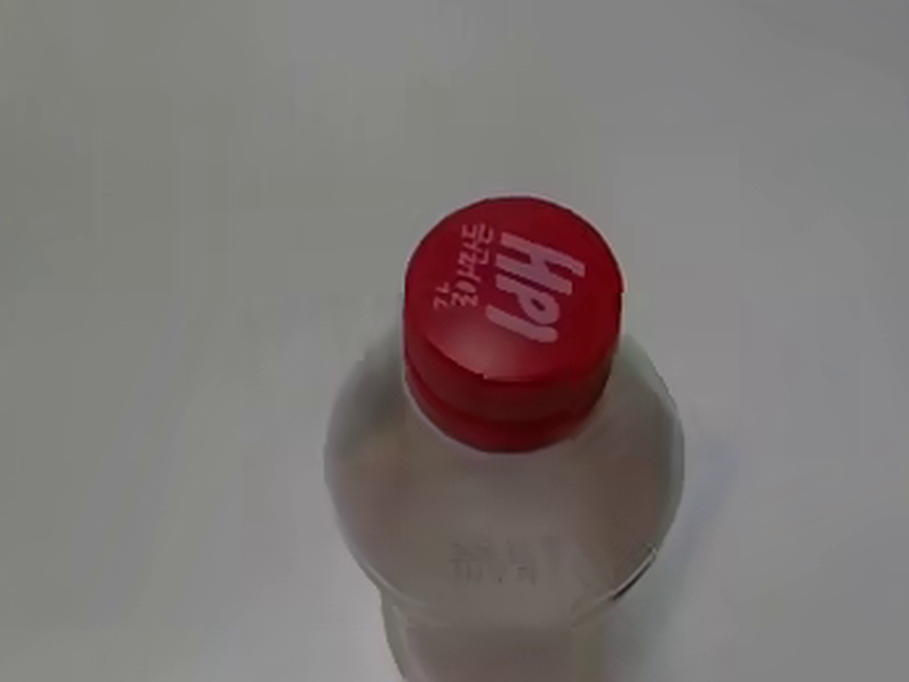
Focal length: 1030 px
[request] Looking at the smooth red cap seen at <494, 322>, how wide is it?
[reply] About 1.1 inches.
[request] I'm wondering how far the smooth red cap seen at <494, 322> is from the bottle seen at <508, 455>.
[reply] About 1.0 inches.
